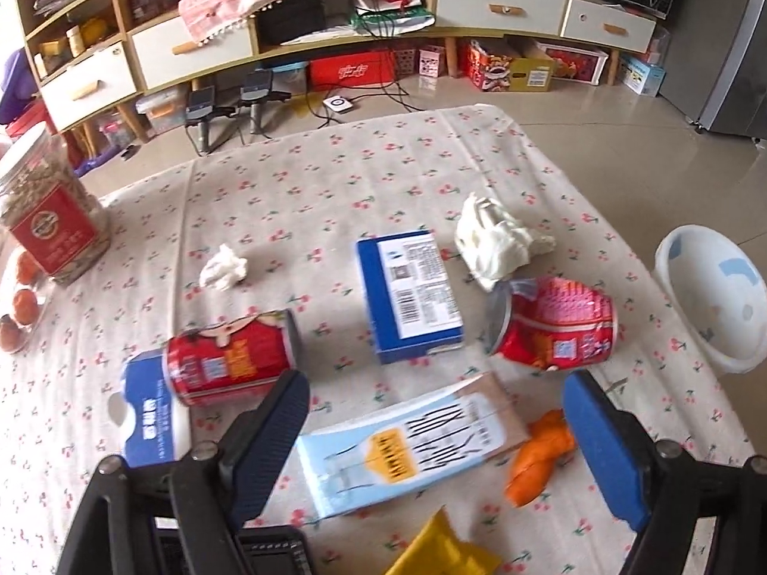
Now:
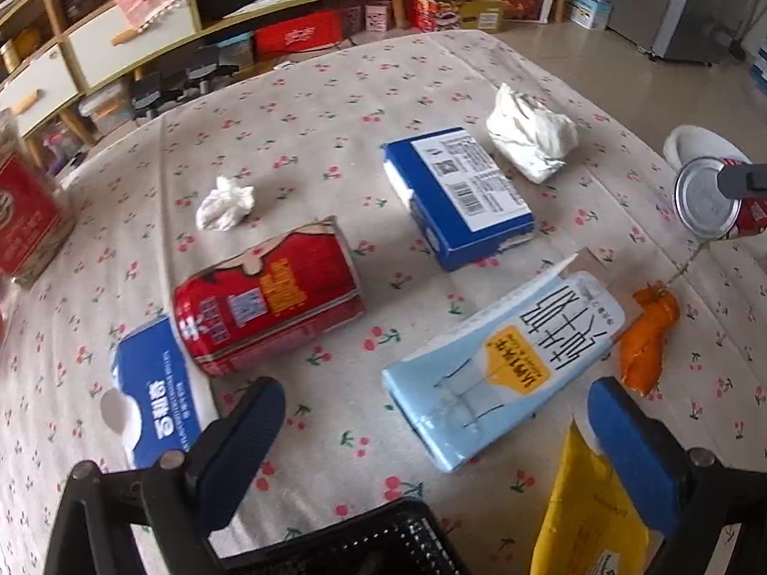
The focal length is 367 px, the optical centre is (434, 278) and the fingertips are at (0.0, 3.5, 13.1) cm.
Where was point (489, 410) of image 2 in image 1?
[360, 486]
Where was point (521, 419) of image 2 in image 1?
[383, 499]
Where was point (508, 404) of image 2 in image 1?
[376, 485]
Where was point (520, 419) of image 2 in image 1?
[386, 498]
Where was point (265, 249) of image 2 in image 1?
[234, 328]
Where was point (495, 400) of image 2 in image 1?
[367, 480]
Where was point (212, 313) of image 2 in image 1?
[191, 367]
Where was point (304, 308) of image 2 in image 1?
[253, 378]
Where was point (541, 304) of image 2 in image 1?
[427, 416]
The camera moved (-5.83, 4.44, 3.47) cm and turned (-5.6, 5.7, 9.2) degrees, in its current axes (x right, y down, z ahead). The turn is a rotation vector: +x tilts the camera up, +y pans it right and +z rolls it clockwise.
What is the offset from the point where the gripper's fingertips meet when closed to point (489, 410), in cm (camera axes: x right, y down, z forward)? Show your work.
Match in image 1: (360, 486)
Lens distortion: too large to triangulate
Estimated depth ≈ 13.1 cm
Right of the camera ≈ 2.1 cm
Down from the camera ≈ 5.0 cm
Offset = (right, down, depth) - fingertips = (2.1, 5.0, 13.1) - (0.0, 3.5, 13.1) = (2.1, 1.5, 0.0) cm
Is that point where the fingertips would close? maybe
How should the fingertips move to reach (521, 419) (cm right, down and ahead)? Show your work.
Match in image 1: (383, 499)
Lens distortion: large, but it has little effect on this depth
With the camera's turn undone = (383, 499) rotated by (5.6, -5.7, -9.2) degrees = (381, 463)
Shift in x = 381 - 521 = -140 px
Pixels from centre = 381 - 434 = -53 px
Depth = (focal length × move right - pixels from centre × move ahead) / shift = (367 × (-5.83) - (-53) × 3.47) / (-140) = (-2139.61 - (-183.91)) / (-140) = -1955.7 / (-140) = 14.0 cm
Right of the camera ≈ 3.6 cm
Down from the camera ≈ 5.8 cm
Offset = (right, down, depth) - fingertips = (3.6, 5.8, 14.0) - (0.0, 3.5, 13.1) = (3.6, 2.3, 0.9) cm
Is that point where the fingertips would close? no
